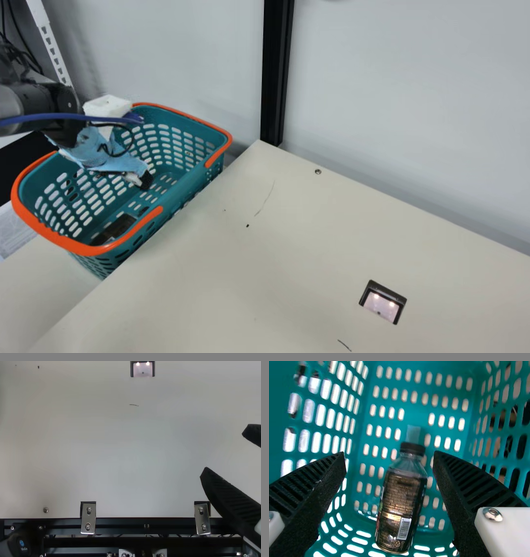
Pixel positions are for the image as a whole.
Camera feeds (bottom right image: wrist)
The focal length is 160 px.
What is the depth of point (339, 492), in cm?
28.0
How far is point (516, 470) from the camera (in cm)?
16.2
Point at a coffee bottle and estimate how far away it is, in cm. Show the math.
Pixel: (402, 504)
Opposite edges: (381, 493), (422, 502)
Apparent span = √((422 - 381)² + (502 - 493)²) = 42 px
Real span ≈ 6.4 cm
Depth = focal length × real span / apparent span = 160 × 6.4 / 42 = 24.4 cm
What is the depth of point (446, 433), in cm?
28.4
